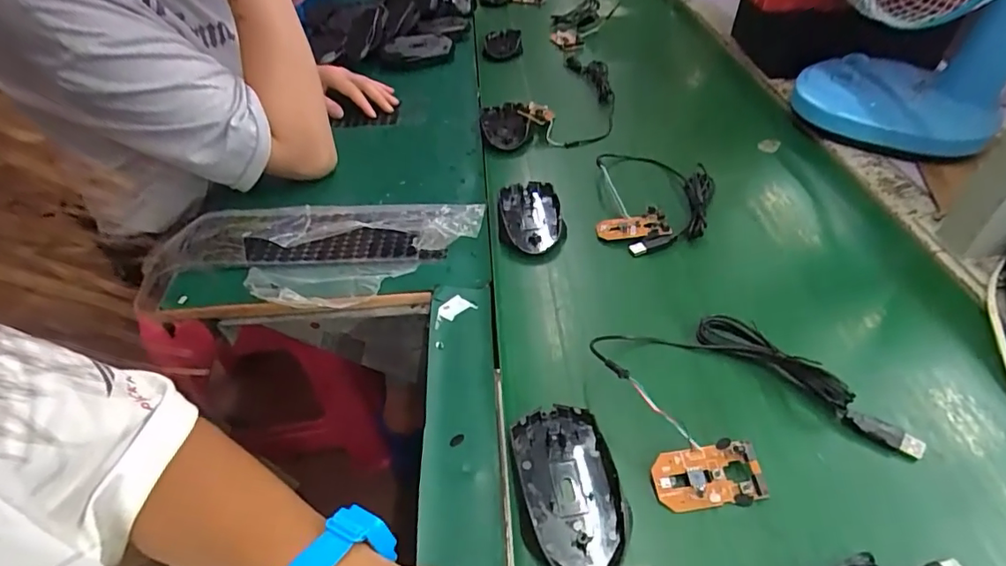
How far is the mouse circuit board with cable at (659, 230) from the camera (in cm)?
55.6
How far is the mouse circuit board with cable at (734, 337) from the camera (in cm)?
37.3
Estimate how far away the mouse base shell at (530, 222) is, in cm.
54.6
